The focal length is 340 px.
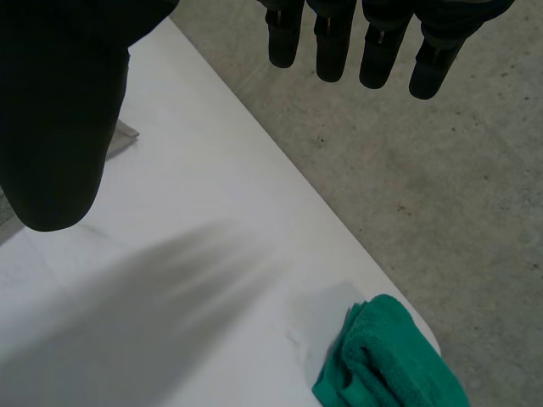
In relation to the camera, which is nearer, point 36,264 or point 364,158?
point 36,264

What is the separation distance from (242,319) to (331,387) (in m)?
0.097

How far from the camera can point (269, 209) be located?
47.2cm

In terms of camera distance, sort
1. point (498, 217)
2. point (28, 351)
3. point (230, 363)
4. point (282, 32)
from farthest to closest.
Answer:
point (498, 217) → point (230, 363) → point (28, 351) → point (282, 32)

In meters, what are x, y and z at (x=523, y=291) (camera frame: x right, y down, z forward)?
(0.439, 0.156, 0.569)

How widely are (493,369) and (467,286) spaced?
0.162 meters

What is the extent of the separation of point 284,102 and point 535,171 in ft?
1.502

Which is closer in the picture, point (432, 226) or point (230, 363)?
point (230, 363)

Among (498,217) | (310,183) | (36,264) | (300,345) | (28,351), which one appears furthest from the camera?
(310,183)

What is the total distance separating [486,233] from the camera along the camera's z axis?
1.900 ft

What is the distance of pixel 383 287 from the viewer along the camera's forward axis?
0.597m

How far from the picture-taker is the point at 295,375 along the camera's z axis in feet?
0.960

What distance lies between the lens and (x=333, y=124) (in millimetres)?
660

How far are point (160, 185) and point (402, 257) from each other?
497 millimetres

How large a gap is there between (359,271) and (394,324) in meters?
0.175

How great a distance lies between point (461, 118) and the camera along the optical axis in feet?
1.864

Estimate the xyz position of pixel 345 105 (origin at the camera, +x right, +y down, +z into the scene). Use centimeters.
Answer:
(14.9, -18.4, 64.4)

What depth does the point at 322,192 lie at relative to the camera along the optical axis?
0.690 m

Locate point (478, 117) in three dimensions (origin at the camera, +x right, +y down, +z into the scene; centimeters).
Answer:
(35.3, -14.1, 55.8)

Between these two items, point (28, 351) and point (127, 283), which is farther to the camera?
point (127, 283)

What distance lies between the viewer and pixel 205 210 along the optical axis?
1.179ft

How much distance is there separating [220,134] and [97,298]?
35.6cm

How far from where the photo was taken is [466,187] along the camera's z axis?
1.907ft
